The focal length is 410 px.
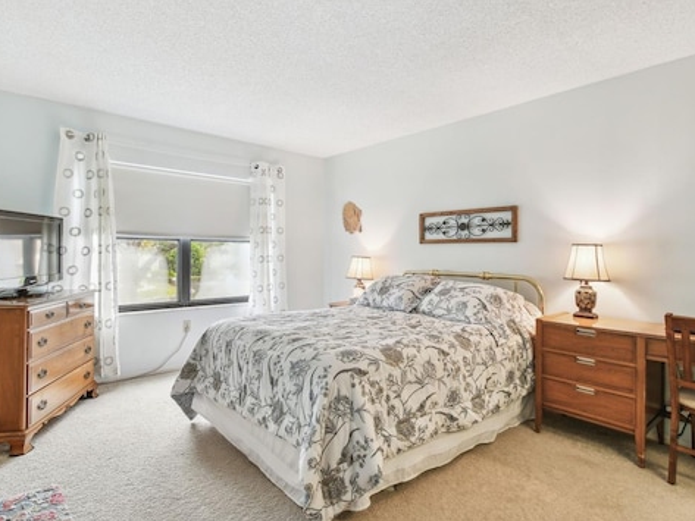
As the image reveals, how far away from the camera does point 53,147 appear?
367 cm

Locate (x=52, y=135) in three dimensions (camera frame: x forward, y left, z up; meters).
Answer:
(3.66, 2.60, 1.10)

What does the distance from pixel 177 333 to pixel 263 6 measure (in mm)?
3393

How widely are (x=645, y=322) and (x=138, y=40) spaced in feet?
12.5

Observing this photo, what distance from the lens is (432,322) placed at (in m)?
3.03

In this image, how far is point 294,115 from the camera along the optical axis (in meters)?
3.88

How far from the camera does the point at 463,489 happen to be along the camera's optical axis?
2.20m

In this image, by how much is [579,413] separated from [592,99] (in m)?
2.30

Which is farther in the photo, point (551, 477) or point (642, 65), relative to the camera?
point (642, 65)

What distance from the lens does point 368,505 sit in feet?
6.42

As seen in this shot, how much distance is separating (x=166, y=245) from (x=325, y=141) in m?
2.12

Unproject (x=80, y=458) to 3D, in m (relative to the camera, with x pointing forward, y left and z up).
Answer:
(2.57, 1.63, -1.21)

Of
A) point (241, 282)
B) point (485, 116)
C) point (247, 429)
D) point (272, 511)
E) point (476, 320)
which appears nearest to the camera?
point (272, 511)

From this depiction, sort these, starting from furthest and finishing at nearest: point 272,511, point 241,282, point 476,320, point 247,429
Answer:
point 241,282, point 476,320, point 247,429, point 272,511

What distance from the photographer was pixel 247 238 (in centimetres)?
490

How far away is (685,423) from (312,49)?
11.2 feet

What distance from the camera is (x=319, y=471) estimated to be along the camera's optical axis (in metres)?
1.88

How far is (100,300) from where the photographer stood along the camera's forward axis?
382 cm

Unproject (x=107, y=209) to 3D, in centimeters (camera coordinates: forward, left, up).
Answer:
(385, 222, 48)

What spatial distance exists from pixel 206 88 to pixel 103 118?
134 centimetres

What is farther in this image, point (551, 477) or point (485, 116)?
point (485, 116)

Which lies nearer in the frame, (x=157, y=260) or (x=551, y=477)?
(x=551, y=477)

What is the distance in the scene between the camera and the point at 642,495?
2.13m
